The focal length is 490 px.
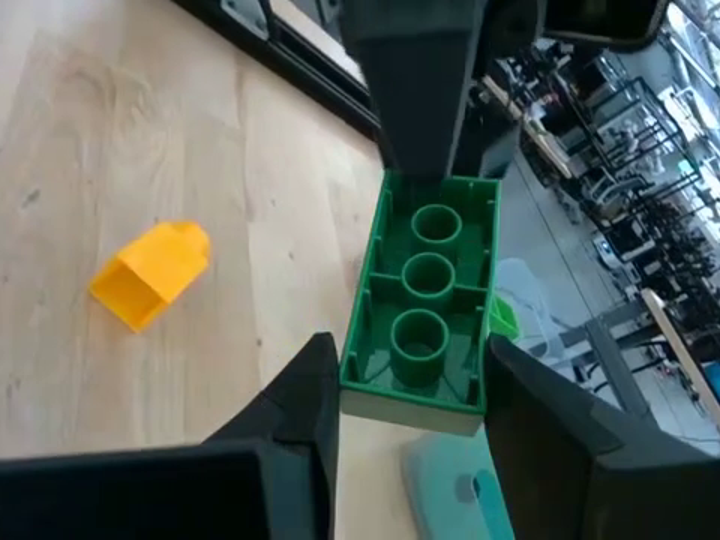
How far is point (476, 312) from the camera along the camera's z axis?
0.106 metres

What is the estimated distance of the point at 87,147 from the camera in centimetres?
26.5

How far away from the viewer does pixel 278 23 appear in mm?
485

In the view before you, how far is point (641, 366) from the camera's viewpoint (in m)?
2.828

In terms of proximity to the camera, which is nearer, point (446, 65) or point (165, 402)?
point (446, 65)

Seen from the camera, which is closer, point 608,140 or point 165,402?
point 165,402

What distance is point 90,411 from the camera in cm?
20.0

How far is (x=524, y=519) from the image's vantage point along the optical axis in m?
0.081

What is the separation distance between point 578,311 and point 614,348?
5.333 feet

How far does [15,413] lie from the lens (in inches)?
7.10

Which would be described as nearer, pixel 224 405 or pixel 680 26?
pixel 224 405

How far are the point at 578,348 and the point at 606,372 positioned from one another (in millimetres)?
282

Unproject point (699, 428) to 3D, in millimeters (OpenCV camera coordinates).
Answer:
(2316, 1079, 3202)

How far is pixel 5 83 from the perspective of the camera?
0.247 meters

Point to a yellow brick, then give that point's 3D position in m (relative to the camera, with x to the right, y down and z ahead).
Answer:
(152, 270), at (-0.093, 0.000, 0.218)

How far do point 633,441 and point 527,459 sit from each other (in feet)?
0.072

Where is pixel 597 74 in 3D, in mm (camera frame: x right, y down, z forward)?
(2409, -1981, 4817)

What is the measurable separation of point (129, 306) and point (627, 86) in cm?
558.4
